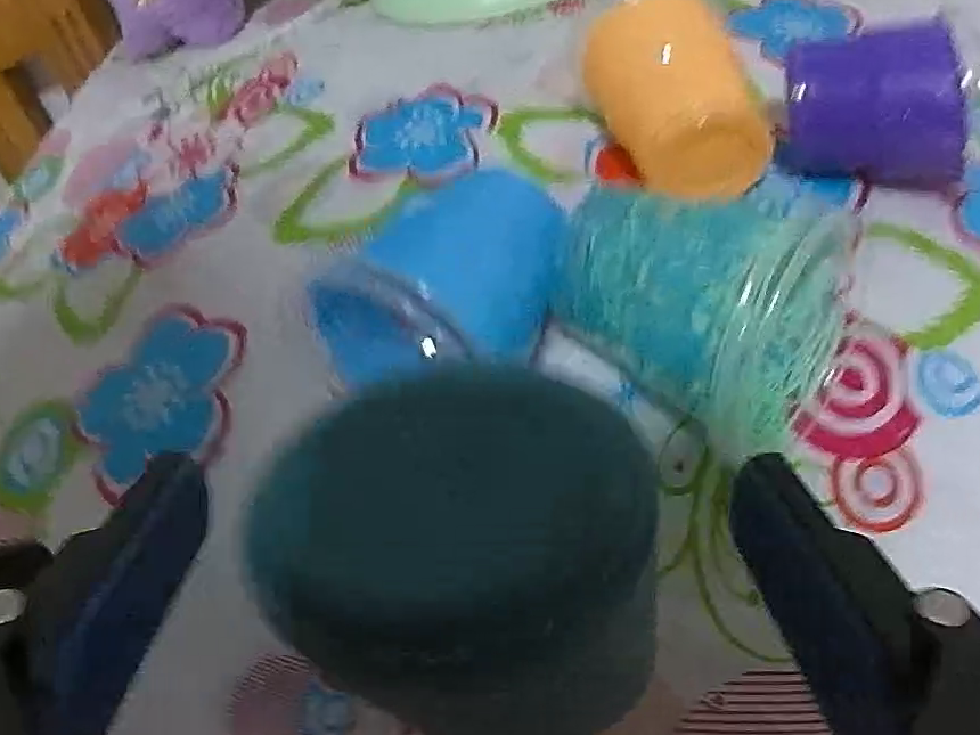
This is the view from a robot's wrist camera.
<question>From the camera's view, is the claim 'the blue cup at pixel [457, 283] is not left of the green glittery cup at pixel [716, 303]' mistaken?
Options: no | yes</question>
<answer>yes</answer>
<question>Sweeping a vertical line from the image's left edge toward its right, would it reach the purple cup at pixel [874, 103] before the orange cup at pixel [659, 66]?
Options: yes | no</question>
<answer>no</answer>
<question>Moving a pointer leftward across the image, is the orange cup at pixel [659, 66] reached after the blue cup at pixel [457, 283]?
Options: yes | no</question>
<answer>no</answer>
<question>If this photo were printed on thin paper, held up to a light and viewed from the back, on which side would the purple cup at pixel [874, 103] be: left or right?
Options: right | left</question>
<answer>left</answer>
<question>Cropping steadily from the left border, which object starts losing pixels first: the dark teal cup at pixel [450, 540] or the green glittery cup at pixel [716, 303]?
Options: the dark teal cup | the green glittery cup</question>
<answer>the dark teal cup</answer>
